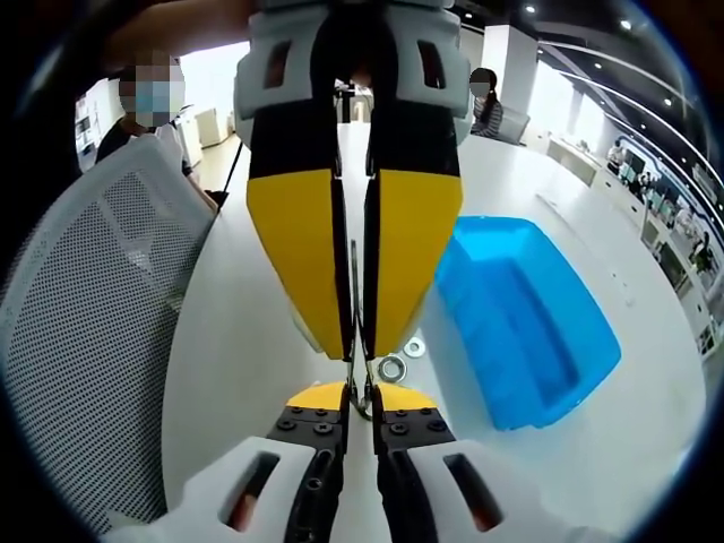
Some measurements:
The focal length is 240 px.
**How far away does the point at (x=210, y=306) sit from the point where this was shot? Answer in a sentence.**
The z-distance from the camera to the point at (x=210, y=306) is 0.17 m.

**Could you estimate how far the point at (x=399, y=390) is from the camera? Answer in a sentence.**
Looking through the camera, the point at (x=399, y=390) is about 0.10 m away.

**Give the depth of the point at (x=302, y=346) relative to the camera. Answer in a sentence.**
Relative to the camera, the point at (x=302, y=346) sits at a depth of 0.16 m.

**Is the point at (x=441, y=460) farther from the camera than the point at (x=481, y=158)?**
no

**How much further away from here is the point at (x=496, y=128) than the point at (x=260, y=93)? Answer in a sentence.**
The range offset of the point at (x=496, y=128) beyond the point at (x=260, y=93) is 1.46 m.

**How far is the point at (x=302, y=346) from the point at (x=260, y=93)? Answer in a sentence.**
The estimated distance from the point at (x=260, y=93) to the point at (x=302, y=346) is 0.15 m.

